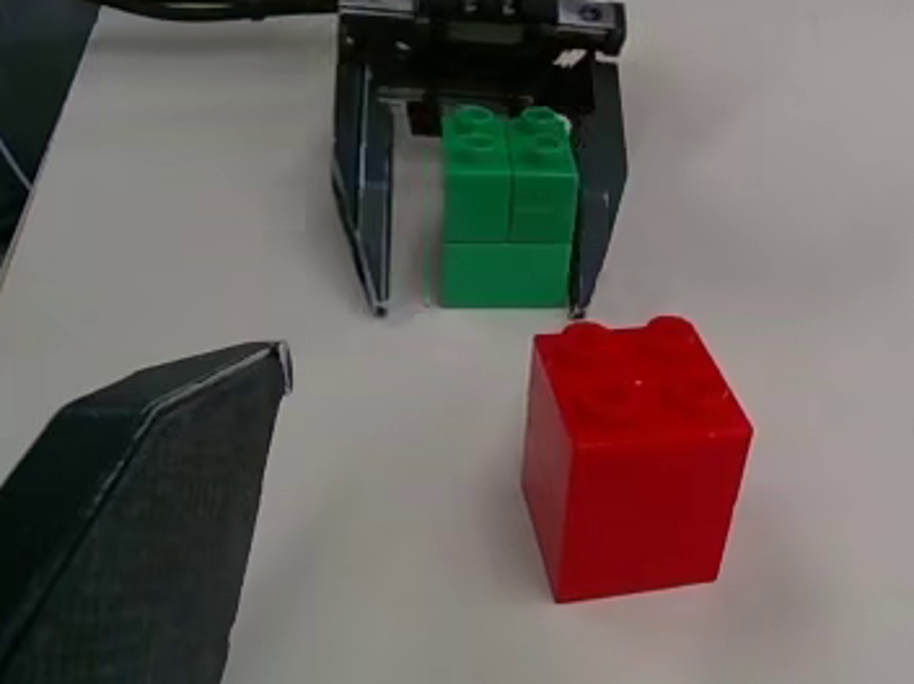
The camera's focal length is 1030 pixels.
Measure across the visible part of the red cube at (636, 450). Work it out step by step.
Actual span ≈ 4.7 cm
Edges: (629, 329), (646, 590)
Span in pixels = √((646 − 629)² + (590 − 329)²) = 262 px
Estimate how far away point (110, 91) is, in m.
0.336
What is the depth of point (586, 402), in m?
0.166
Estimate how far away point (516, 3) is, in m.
0.263
